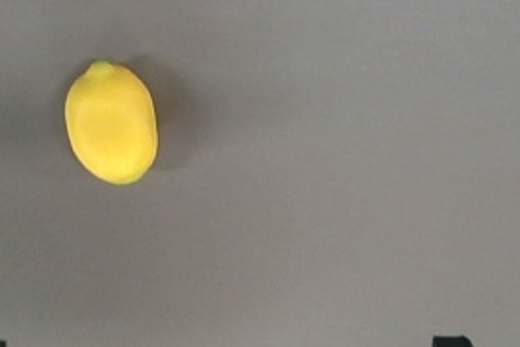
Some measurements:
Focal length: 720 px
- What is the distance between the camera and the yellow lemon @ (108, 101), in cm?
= 48.2
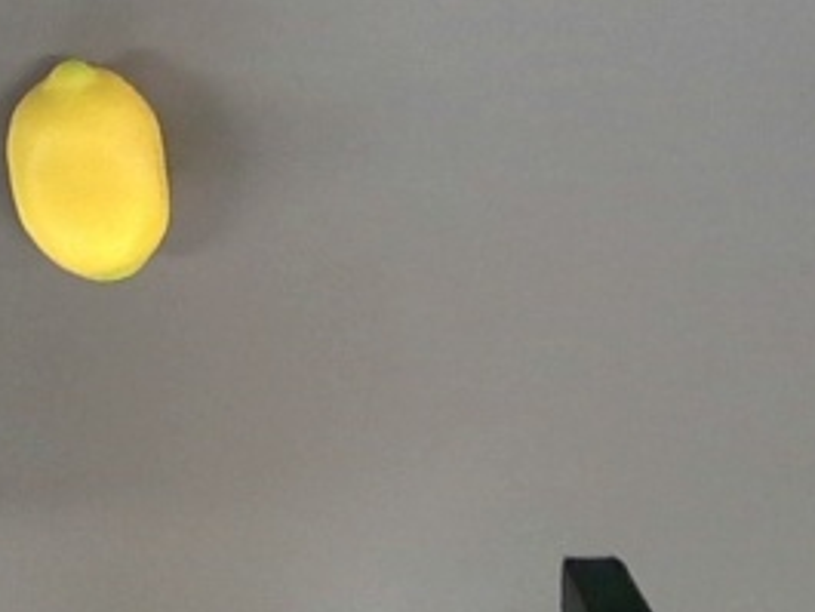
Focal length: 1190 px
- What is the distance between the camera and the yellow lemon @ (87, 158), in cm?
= 44.2
